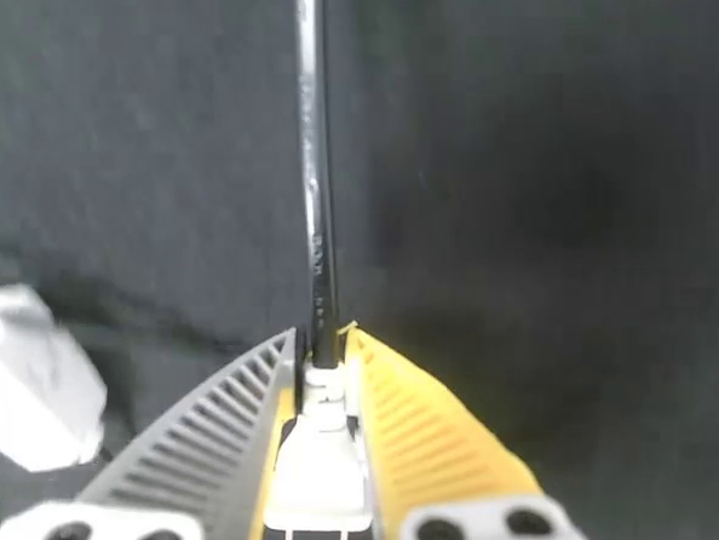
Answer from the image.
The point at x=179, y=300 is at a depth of 15.7 cm.
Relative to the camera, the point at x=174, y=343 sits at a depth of 16.6 cm.
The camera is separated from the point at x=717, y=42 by 10.9 cm.
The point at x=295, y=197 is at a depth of 13.5 cm.
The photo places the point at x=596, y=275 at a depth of 14.4 cm.
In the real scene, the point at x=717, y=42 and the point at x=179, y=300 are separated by 14.1 cm, point to point.
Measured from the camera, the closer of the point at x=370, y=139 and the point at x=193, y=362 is the point at x=370, y=139.
